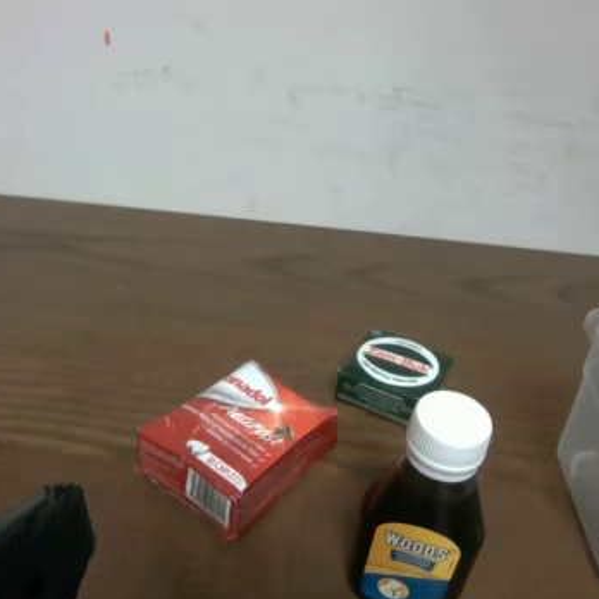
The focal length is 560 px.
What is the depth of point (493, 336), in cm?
47.3
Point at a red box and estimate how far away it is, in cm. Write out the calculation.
Pixel: (228, 450)
Endpoints: (176, 495), (287, 389)
Apparent span = sqrt((287 - 176)^2 + (495 - 389)^2) = 153 px
Physical span: about 8.1 cm
Distance from the camera = focal length * physical span / apparent span = 560 * 8.1 / 153 = 29.6 cm
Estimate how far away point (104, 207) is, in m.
0.61
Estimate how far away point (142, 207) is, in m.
0.61
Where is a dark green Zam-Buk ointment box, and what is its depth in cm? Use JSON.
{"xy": [396, 369], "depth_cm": 37.2}
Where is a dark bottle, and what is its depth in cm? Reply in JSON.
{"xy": [419, 539], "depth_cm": 22.2}
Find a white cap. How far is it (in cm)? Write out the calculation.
Pixel: (450, 429)
Endpoints: (434, 479), (462, 394)
Apparent span = sqrt((462 - 434)^2 + (479 - 394)^2) = 89 px
Physical span: about 3.4 cm
Distance from the camera = focal length * physical span / apparent span = 560 * 3.4 / 89 = 21.4 cm
